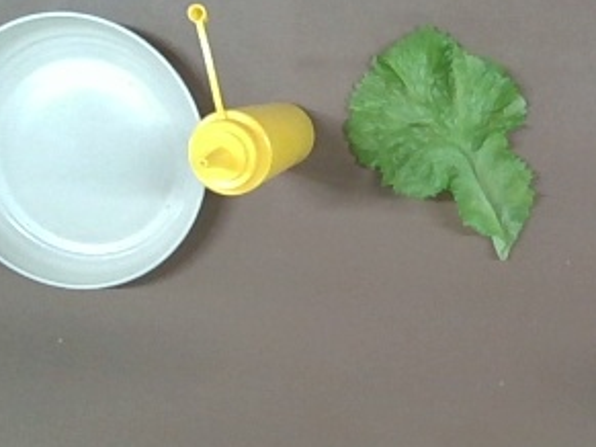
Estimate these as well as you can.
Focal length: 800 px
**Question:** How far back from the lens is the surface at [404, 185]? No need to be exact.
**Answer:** around 56 cm

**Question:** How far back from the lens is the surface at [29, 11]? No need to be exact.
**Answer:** around 61 cm

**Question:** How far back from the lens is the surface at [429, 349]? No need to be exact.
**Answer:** around 60 cm

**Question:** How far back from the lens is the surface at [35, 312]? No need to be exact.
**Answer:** around 66 cm

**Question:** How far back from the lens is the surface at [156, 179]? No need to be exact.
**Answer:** around 61 cm

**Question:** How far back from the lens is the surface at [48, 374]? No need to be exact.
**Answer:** around 66 cm

